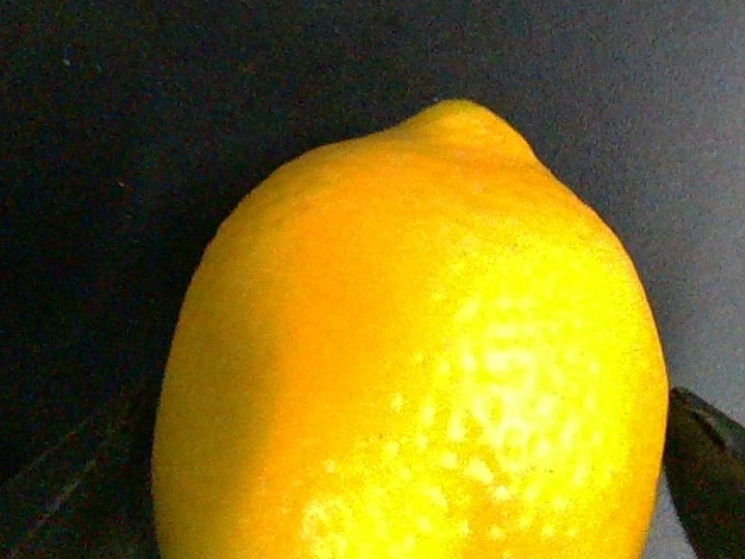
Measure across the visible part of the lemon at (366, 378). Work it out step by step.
Physical span ≈ 5.8 cm
Edge pixels: (165, 378), (666, 378)
Span in the image = 666 - 165 = 501 px
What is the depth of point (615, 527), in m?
0.07
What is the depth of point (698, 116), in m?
0.11
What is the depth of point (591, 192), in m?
0.11
